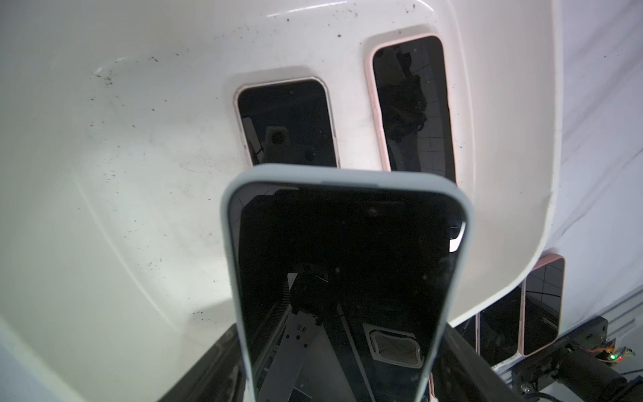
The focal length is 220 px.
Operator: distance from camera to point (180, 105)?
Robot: 6.6 inches
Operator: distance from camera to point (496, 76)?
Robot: 7.5 inches
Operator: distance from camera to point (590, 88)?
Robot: 10.6 inches
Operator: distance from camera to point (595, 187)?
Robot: 12.4 inches
